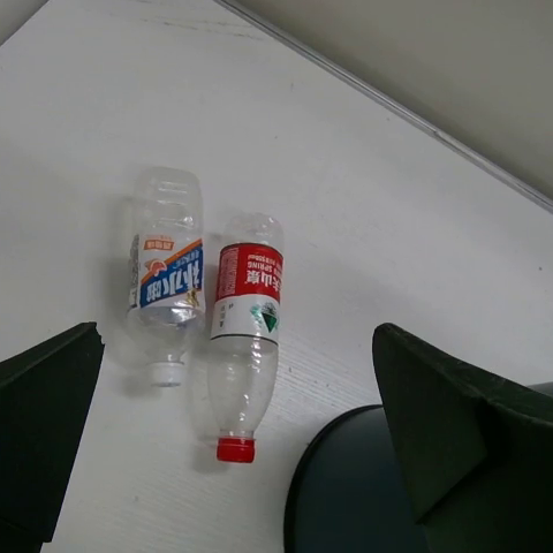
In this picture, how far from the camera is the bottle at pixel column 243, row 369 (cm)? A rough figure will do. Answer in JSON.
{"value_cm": 39}
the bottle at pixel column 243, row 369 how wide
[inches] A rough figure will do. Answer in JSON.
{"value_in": 2}
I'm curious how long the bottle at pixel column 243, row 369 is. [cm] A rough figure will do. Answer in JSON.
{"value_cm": 23}
